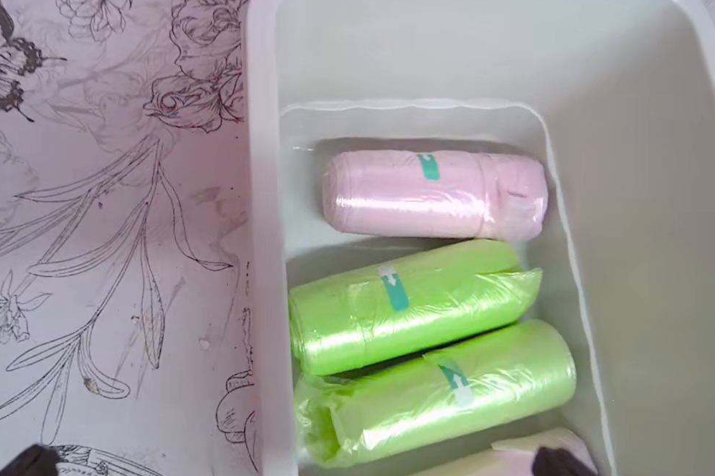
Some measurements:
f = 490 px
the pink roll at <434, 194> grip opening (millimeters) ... 50
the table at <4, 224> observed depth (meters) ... 0.297
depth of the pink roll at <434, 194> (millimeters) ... 288
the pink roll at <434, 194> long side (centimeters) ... 13.7
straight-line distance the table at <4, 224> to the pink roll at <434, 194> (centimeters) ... 25.8
